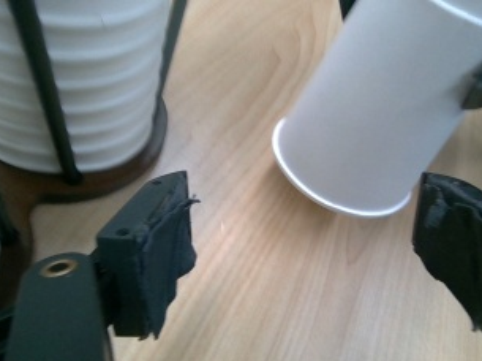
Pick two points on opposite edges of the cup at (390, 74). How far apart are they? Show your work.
Actual span ≈ 6.7 cm
Opposite edges: (336, 38), (457, 120)
Span in pixels = √((457 − 336)² + (120 − 38)²) = 146 px
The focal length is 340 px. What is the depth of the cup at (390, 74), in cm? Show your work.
Depth = focal length × actual span / span in pixels = 340 × 6.7 / 146 = 15.6 cm
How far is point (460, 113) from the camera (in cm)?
15.4
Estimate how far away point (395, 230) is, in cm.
24.6
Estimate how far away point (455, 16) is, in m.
0.126
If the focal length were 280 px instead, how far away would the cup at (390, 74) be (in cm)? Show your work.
Depth = focal length × actual span / span in pixels = 280 × 6.7 / 146 = 12.8 cm
